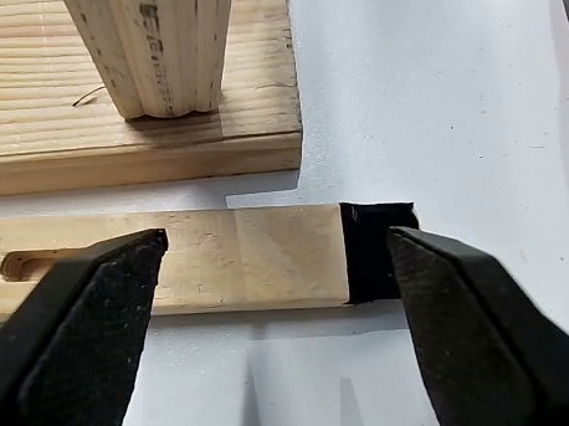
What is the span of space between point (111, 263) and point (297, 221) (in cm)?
7.9

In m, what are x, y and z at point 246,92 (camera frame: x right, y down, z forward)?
(-0.015, -0.049, 0.152)

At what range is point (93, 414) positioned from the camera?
0.213 ft

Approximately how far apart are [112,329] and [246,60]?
0.404 feet

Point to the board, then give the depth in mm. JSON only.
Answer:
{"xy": [6, 77], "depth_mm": 150}

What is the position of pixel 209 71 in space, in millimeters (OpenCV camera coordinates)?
(-26, -48, 127)

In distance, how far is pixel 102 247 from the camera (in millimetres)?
80

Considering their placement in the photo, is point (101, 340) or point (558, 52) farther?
point (558, 52)

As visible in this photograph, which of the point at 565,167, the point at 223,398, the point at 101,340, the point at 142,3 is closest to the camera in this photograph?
the point at 101,340

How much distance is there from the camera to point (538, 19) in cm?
20.0

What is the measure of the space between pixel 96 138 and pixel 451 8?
7.34 inches

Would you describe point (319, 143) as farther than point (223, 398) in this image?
Yes

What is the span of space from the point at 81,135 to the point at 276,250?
0.088m

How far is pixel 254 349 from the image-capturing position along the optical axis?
140 millimetres

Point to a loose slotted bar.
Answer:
[169, 262]

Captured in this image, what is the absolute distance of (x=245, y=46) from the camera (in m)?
0.159

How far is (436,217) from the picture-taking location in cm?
16.1

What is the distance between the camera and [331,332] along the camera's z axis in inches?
5.64

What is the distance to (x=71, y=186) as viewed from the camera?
0.156 meters
